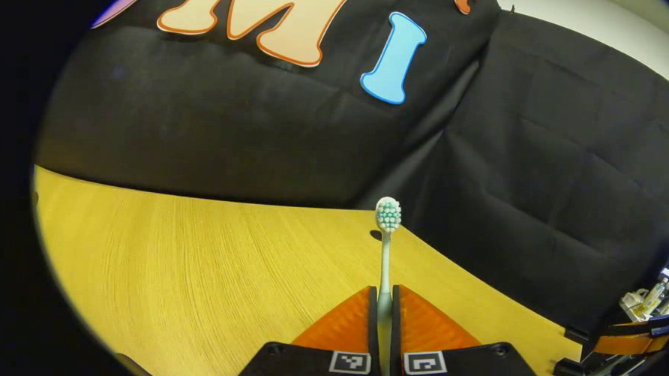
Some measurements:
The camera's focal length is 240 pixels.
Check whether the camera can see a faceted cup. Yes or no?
No

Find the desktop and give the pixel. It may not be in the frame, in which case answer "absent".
x=193, y=271

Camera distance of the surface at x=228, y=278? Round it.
11 in

